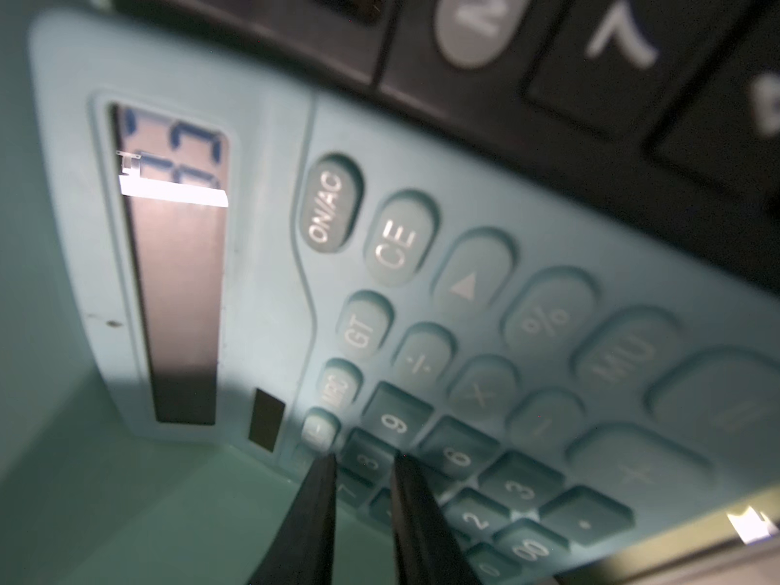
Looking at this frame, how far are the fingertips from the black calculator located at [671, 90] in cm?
10.0

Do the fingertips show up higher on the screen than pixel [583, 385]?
no

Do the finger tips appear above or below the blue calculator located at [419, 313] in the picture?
below

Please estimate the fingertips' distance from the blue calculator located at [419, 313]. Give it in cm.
5.4

